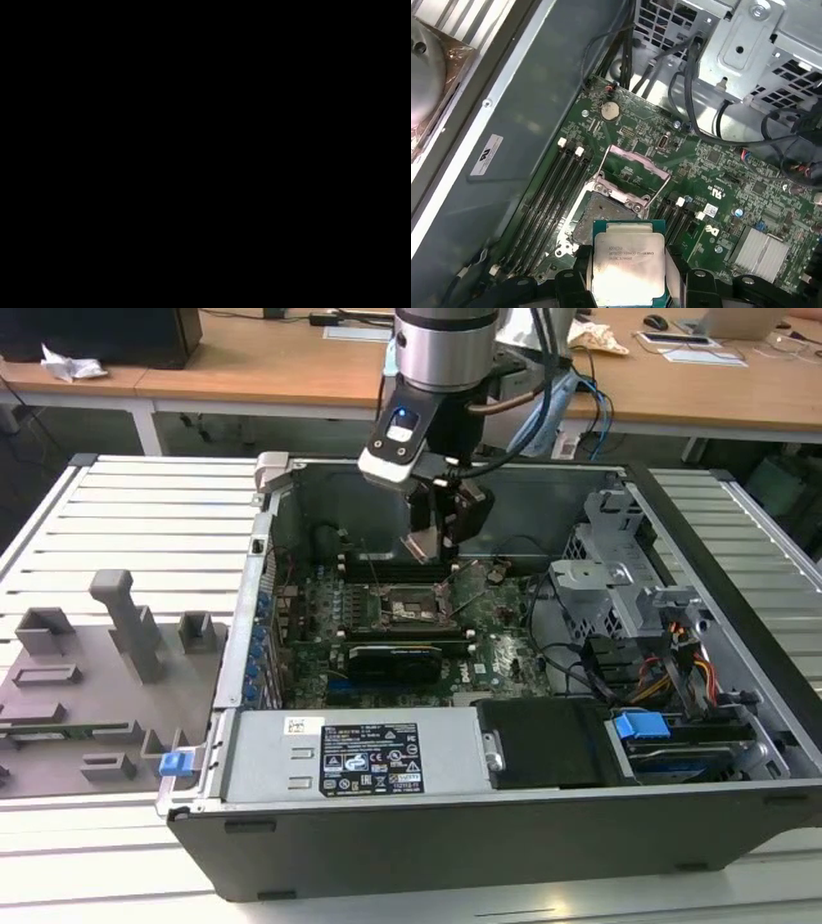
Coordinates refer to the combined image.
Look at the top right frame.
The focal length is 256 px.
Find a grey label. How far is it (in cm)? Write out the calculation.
Pixel: (486, 155)
Edges: (476, 175), (498, 135)
Span in the image = √((498 - 476)² + (175 - 135)²) = 46 px
True span ≈ 3.0 cm
Distance = focal length · true span / span in the image = 256 · 3.0 / 46 = 16.7 cm
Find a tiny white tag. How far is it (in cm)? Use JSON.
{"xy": [711, 209], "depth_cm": 27.1}
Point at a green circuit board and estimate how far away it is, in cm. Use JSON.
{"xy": [690, 163], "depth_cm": 27.5}
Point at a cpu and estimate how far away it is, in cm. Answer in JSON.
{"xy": [629, 263], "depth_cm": 15.2}
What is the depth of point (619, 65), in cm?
29.7
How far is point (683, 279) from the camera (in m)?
0.111
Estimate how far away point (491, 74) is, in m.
0.130
